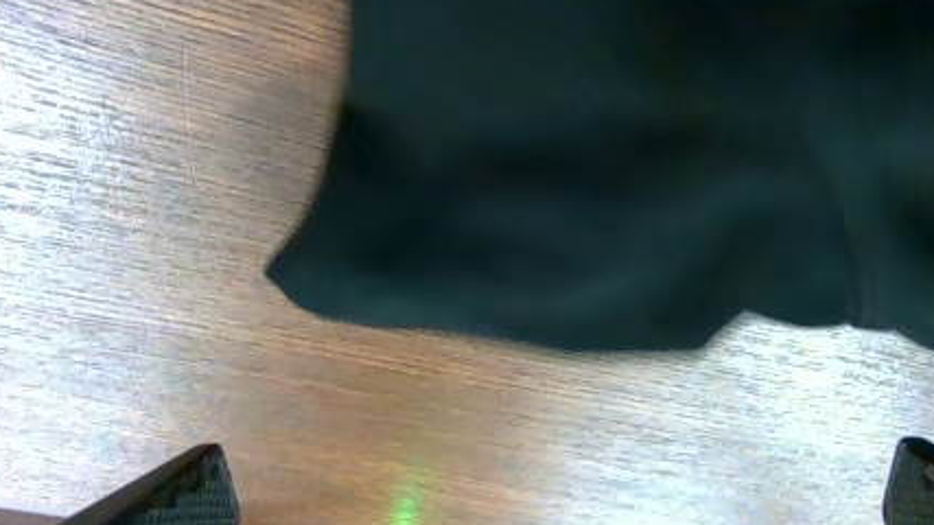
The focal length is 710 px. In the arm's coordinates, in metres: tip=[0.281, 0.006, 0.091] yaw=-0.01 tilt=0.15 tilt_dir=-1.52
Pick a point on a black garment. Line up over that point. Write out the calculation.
Black garment: pixel (819, 82)
Going straight down, the gripper lands at: (561, 136)
Gap right in the picture ≈ 0.063 m
Gap up in the picture ≈ 0.014 m
Picture right, in the arm's axes = (cos(yaw), sin(yaw)) = (cos(-0.01), sin(-0.01)) = (1.000, -0.010)
Picture up, in the arm's axes = (-sin(yaw), cos(yaw)) = (0.010, 1.000)
Move = gap right × picture right + gap up × picture up = 0.063 × (1.000, -0.010) + 0.014 × (0.010, 1.000) = (0.063, 0.013) m
Target = tip + move = (0.281, 0.006) + (0.063, 0.013) = (0.344, 0.019) m
Length of the move = √(0.063² + 0.013²) = 0.064 m
Lined up before the move (within 0.02 m)? 0.064 ≥ 0.02, so no
